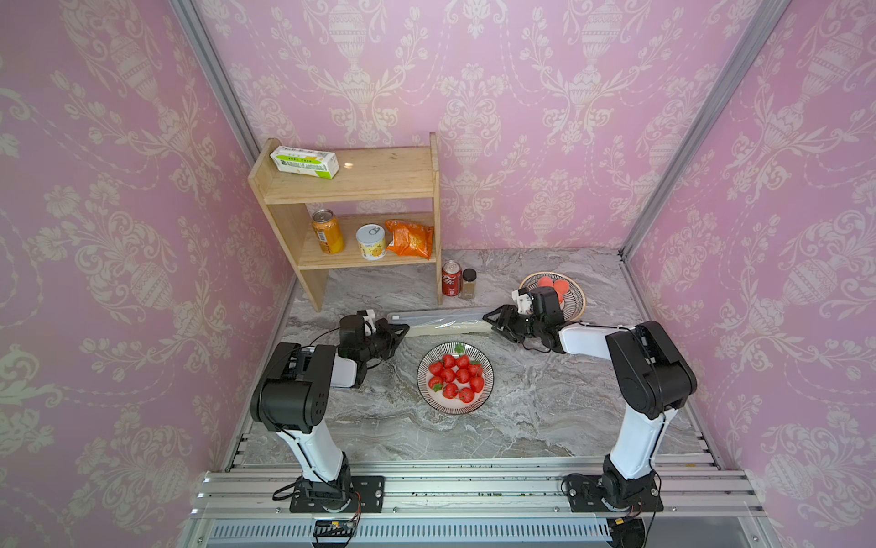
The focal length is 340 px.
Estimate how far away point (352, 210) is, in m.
1.131
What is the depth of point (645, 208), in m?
1.104
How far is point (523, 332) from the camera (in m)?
0.870
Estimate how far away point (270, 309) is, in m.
1.078
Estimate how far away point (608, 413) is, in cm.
87.0
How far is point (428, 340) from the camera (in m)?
1.004
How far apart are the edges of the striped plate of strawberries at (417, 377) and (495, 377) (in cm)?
20.6
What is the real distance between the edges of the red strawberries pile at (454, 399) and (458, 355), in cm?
11.5
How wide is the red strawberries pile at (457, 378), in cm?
13.9
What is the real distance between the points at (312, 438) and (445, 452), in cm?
37.8
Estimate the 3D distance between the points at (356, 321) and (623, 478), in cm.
63.2
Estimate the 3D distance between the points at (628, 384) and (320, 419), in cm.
48.1
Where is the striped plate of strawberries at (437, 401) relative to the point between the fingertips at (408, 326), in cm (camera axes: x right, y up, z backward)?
8.6, -18.0, 8.9
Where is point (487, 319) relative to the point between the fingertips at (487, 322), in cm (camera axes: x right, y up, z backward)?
-0.5, 1.2, 3.8
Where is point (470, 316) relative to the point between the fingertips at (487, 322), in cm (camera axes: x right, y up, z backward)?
-4.8, 1.3, -2.4
